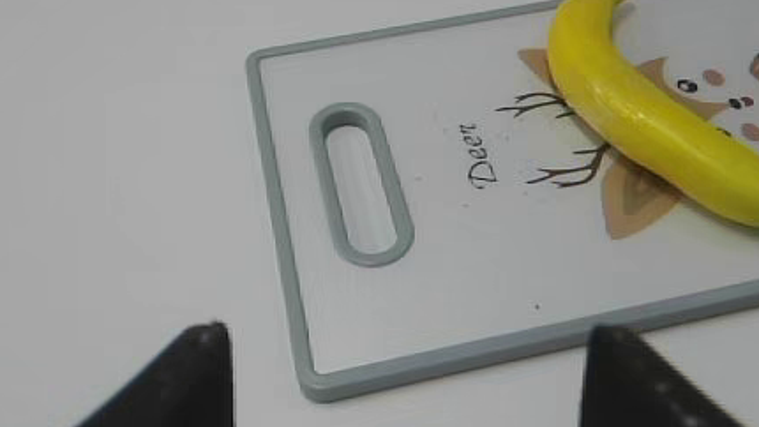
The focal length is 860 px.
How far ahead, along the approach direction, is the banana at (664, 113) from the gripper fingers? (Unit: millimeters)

roughly 311 mm

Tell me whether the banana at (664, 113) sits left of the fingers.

no

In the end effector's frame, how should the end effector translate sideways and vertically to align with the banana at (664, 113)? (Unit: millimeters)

131 mm right / 57 mm down

